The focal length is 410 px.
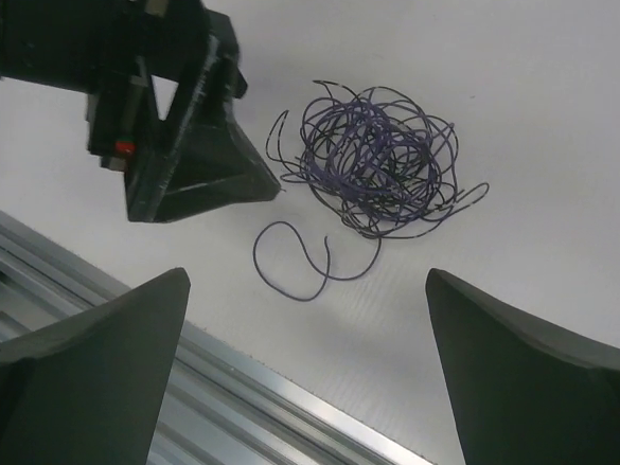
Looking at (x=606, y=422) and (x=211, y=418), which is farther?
(x=211, y=418)

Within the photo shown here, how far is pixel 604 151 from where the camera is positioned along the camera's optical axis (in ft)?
0.977

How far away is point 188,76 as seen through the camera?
162mm

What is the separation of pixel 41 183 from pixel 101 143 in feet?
0.902

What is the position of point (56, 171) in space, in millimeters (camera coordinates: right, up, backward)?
(-247, 60, -399)

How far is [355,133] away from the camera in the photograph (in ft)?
1.101

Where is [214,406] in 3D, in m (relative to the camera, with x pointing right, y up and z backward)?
(-0.075, -0.138, -0.324)

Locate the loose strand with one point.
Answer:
(298, 267)

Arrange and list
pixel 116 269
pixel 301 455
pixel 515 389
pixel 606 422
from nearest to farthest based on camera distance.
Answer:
pixel 606 422
pixel 515 389
pixel 301 455
pixel 116 269

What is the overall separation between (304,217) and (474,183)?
0.435 ft

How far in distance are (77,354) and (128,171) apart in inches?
5.12

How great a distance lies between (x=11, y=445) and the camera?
0.211 feet

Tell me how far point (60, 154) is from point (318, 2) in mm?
285

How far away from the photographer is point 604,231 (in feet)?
0.945

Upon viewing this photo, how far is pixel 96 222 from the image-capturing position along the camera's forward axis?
0.378m

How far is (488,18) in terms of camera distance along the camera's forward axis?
335 mm

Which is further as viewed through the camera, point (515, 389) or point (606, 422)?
point (515, 389)

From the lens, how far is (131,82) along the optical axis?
6.76 inches
